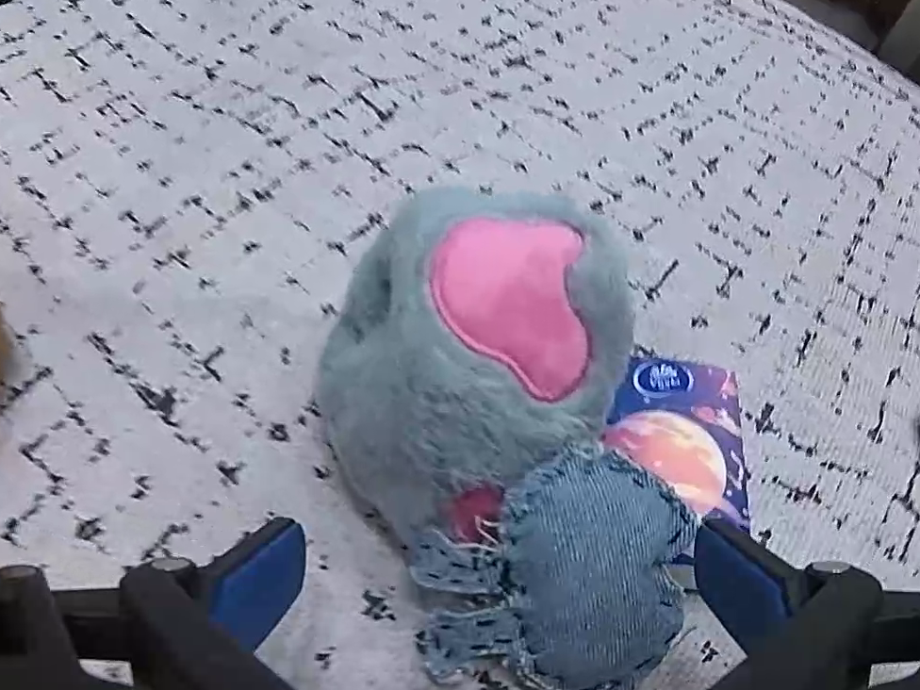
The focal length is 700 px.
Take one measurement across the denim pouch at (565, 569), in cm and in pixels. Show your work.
True size ≈ 6.7 cm
Edge pixels: (412, 545), (677, 587)
Size in pixels = √((677 − 412)² + (587 − 545)²) = 268 px
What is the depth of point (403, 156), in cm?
28.3
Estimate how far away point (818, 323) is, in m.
0.267
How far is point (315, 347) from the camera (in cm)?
22.6
